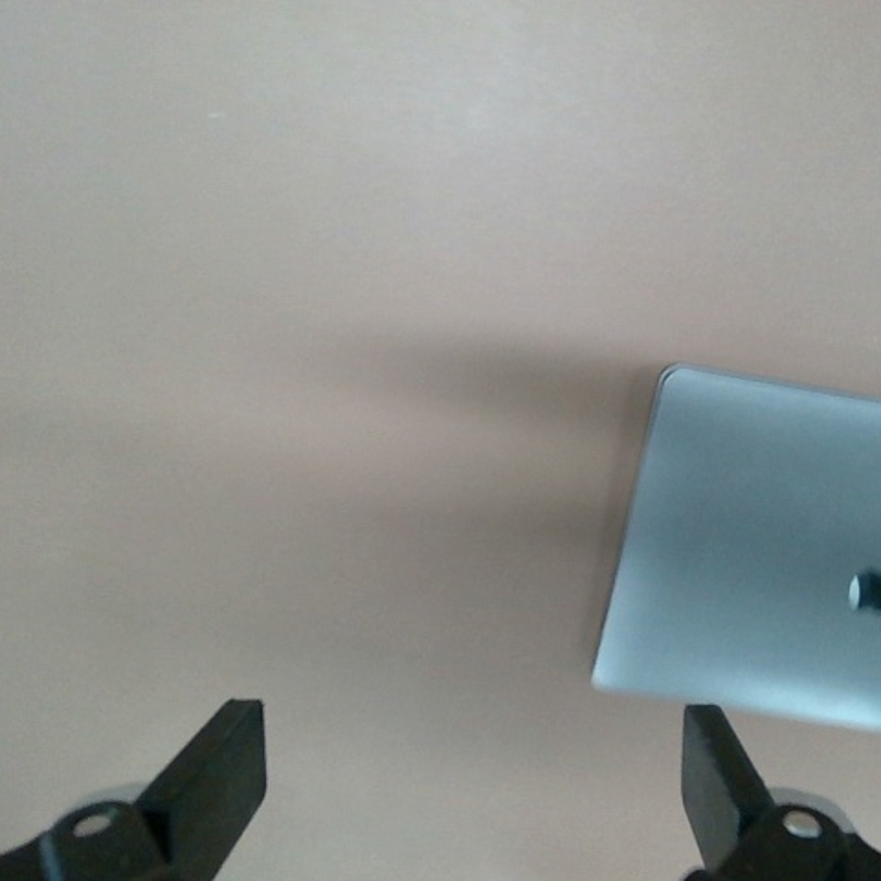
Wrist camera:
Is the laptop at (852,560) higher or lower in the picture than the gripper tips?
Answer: The laptop at (852,560) is higher in the picture.
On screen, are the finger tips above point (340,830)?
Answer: Yes.
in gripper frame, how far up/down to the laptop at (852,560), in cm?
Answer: Go 2.7cm down.
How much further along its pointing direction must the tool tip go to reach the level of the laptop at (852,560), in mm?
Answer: Something like 254mm.
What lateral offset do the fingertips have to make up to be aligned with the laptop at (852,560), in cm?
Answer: Probably 20.6cm right.
